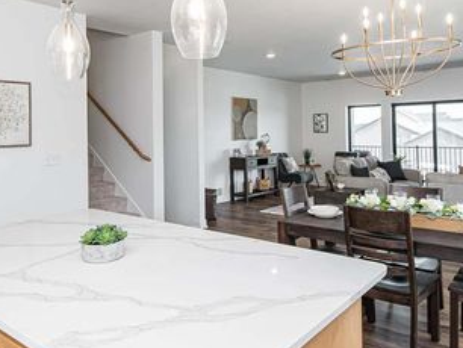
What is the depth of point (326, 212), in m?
3.148
